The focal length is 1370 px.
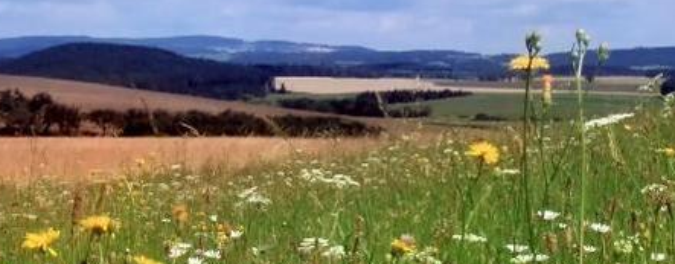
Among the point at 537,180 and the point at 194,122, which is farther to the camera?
the point at 194,122

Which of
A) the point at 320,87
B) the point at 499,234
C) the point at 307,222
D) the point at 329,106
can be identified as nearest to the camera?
the point at 499,234

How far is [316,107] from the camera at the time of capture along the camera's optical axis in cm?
4400

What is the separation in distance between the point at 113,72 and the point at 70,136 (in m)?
47.6

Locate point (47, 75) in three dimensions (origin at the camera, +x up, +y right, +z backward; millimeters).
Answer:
(2569, -13118, -62818)

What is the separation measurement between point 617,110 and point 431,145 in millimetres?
3767

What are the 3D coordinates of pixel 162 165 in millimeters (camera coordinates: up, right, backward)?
(-352, -1851, -14647)

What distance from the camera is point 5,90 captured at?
1555 inches

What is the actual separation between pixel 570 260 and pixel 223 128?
17522 mm

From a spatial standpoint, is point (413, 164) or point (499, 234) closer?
point (499, 234)

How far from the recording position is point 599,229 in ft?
15.5

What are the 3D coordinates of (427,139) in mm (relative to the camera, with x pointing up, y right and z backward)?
(-79, 936, -14270)

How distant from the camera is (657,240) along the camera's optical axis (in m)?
5.00

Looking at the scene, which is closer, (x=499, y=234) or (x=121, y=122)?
(x=499, y=234)

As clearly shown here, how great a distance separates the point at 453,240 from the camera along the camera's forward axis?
5.93 meters

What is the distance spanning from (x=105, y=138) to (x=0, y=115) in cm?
1135

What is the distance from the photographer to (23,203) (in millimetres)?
11050

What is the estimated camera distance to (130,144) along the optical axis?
2255 centimetres

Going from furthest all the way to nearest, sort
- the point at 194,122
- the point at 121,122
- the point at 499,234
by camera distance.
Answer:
the point at 121,122 → the point at 194,122 → the point at 499,234

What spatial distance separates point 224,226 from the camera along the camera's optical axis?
6.71 m

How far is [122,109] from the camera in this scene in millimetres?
36848

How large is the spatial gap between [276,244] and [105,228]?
2.70 m

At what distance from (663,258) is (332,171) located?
292 inches
